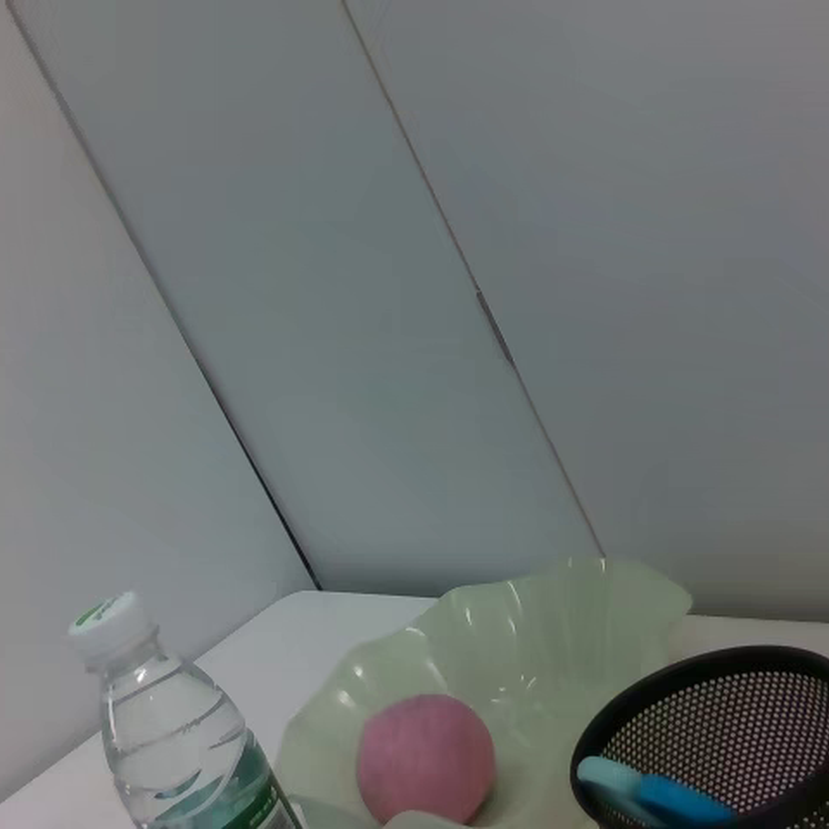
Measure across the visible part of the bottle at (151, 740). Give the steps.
Real size ~ 5.5 cm
Endpoints: (109, 762), (230, 700)
Size in the image = sqrt((230 - 109)**2 + (762 - 700)**2) = 136 px
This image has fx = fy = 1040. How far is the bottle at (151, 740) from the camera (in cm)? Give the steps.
Distance from the camera = focal length * real size / size in the image = 1040 * 5.5 / 136 = 42.1 cm
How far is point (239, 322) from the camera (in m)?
0.845
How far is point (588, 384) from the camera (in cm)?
57.4
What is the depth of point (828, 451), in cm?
48.0
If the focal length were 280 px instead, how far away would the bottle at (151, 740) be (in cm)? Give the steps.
Distance from the camera = focal length * real size / size in the image = 280 * 5.5 / 136 = 11.3 cm
